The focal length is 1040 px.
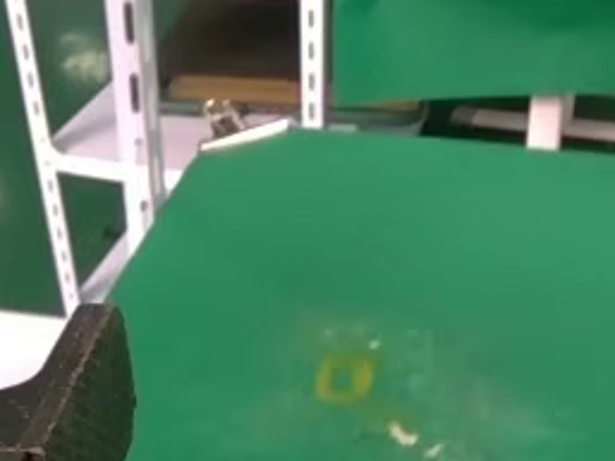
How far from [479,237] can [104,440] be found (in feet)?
1.900

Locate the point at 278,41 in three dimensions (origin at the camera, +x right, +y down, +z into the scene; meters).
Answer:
(-0.049, -0.350, 1.956)

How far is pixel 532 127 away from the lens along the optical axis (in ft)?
5.369

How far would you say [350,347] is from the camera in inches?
23.85

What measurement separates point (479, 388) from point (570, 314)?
0.093 metres

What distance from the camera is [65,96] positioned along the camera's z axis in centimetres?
266.0

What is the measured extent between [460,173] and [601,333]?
0.656 feet

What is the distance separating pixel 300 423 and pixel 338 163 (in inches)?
10.89

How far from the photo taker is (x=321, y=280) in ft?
2.163

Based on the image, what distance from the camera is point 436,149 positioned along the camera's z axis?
80.3cm

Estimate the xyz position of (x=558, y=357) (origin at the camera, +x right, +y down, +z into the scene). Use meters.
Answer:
(0.148, 0.074, 0.599)

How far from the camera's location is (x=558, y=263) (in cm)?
67.6

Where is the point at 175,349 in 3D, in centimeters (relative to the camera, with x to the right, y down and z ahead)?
(-7.4, 6.9, 60.4)

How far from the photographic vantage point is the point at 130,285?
0.657m

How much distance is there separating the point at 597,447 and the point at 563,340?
0.088m

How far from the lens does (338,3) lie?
151.8 cm

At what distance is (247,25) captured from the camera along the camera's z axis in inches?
79.34
